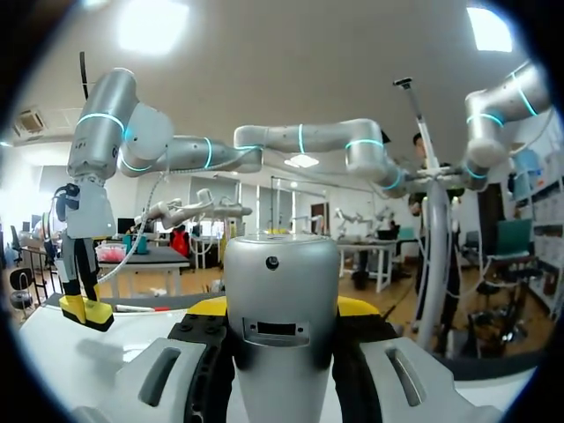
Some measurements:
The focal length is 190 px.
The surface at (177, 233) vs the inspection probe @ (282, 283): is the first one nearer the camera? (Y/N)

N

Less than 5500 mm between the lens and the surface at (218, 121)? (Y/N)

Y

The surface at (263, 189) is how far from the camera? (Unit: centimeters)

487.5 cm or so.

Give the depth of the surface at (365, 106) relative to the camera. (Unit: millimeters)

It's roughly 2099 mm from the lens.

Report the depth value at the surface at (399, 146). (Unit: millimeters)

3149 mm, roughly.

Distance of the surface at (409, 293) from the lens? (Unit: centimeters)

Around 222.9 cm.

